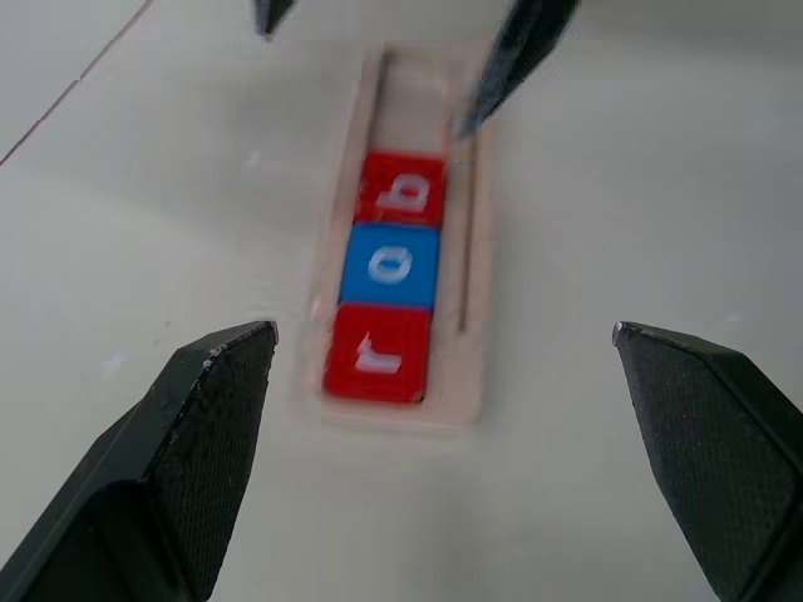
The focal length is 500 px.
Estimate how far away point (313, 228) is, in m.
0.188
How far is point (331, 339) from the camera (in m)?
0.159
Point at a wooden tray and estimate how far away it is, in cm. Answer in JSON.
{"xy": [467, 378], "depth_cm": 15.5}
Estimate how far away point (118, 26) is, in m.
0.240
